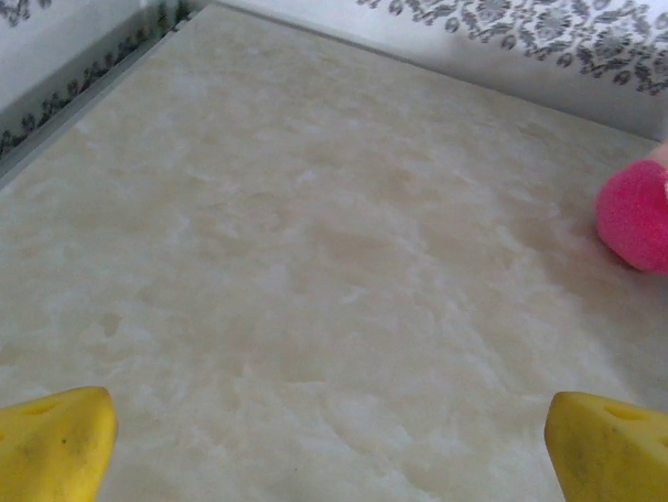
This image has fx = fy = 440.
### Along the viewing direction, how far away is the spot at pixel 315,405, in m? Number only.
0.220

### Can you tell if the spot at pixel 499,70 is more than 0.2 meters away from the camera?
Yes

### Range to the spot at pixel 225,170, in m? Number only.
0.312

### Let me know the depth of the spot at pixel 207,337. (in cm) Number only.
23.2

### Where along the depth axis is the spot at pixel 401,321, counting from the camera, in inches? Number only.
10.3

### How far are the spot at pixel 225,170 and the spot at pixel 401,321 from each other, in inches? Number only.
6.4

